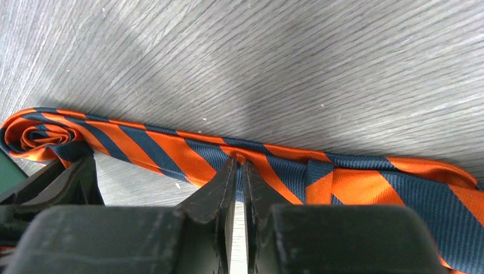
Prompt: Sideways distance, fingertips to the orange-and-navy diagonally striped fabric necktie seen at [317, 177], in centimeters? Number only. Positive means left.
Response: -3.8

